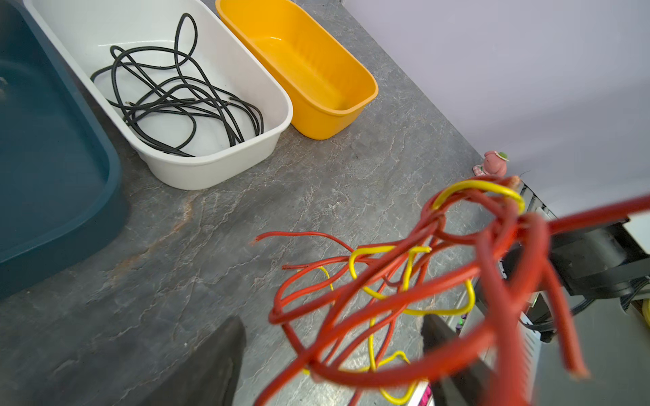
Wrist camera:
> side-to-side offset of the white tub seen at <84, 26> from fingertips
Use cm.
left 26.5 centimetres
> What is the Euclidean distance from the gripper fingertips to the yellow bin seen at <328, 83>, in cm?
41.7 centimetres
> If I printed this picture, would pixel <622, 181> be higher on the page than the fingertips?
yes
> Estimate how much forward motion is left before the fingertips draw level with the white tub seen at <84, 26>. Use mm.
247 millimetres
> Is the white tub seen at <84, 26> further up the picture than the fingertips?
yes
